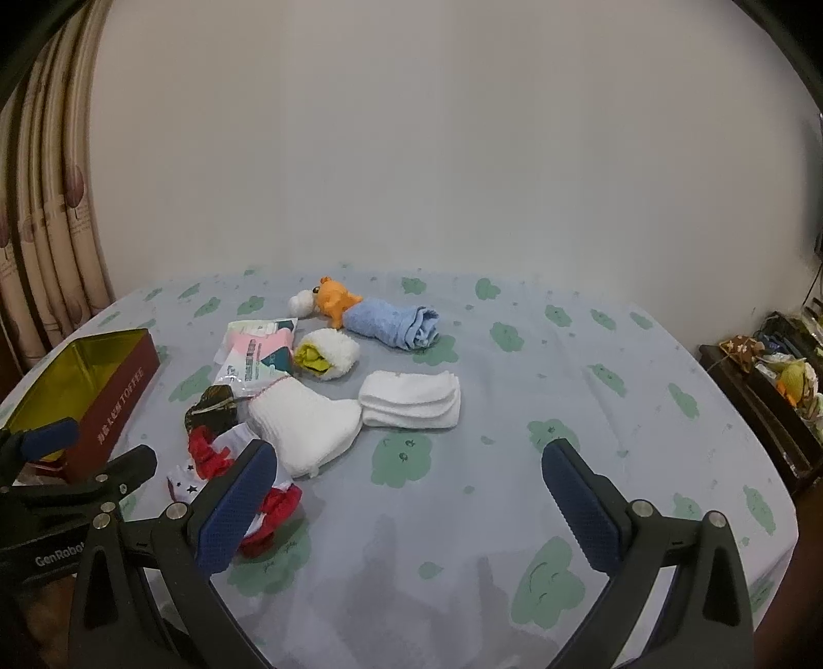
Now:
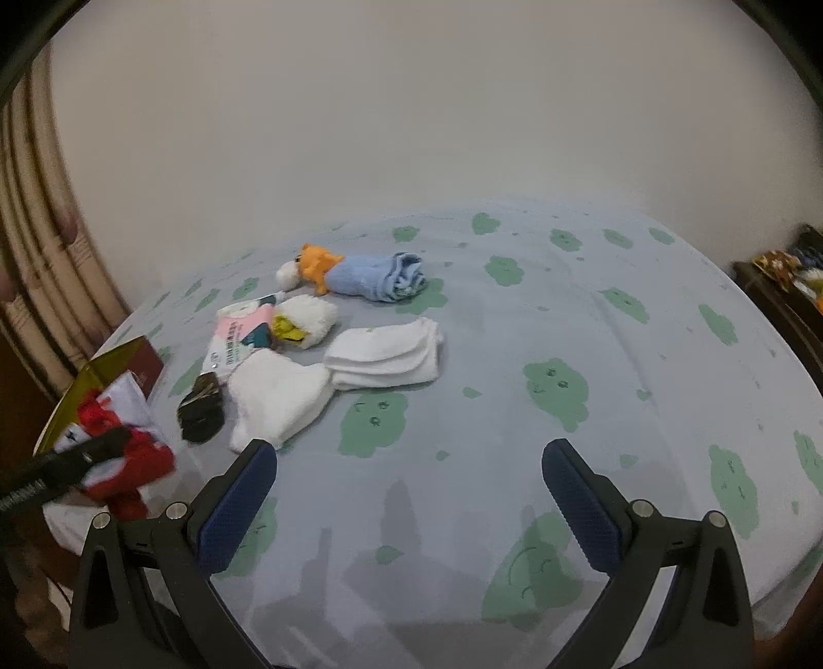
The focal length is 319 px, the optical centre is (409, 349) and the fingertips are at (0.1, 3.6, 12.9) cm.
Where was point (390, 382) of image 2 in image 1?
[417, 424]
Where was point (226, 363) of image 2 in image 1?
[244, 379]
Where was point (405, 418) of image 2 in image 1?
[430, 457]
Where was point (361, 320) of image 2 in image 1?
[381, 363]
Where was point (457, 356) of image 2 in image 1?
[472, 408]
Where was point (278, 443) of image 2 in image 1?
[314, 470]
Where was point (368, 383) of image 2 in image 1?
[397, 422]
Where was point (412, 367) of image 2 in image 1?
[438, 413]
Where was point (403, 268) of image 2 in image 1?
[423, 322]
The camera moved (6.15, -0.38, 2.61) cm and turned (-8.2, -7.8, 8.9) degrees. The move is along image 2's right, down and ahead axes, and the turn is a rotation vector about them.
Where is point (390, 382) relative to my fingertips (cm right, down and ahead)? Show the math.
Same point in image 1: (417, 424)
Lens distortion: small
Without the rotation = (417, 424) rotated by (8.2, 7.8, -8.9) degrees = (468, 372)
Parallax in x = 468 - 390 = 78 px
Pixels from centre = 468 - 409 = 59 px
Depth = (focal length * move right - pixels from centre * move ahead) / parallax = (319 * 6.15 - 59 * 2.61) / 78 = (1961.85 - 153.99) / 78 = 1807.86 / 78 = 23.2 cm
Right of the camera = (x - centre x) * depth / focal length = (390 - 409) * 23.2 / 319 = -1.4 cm
Down from the camera = (y - centre y) * depth / focal length = (382 - 349) * 23.2 / 319 = 2.4 cm
From the fingertips = (right, down, depth) - fingertips = (-1.4, 2.4, 23.2) - (0.1, 3.6, 12.9) = (-1.5, -1.2, 10.3) cm
Between the fingers? no
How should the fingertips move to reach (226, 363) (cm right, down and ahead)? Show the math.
Same point in image 1: (244, 379)
Lens distortion: too large to triangulate
Depth by eye ~ 27.4 cm
Right of the camera ~ -17.9 cm
Down from the camera ~ 1.4 cm
From the fingertips = (right, down, depth) - fingertips = (-17.9, 1.4, 27.4) - (0.1, 3.6, 12.9) = (-18.0, -2.2, 14.5) cm
Between the fingers? no
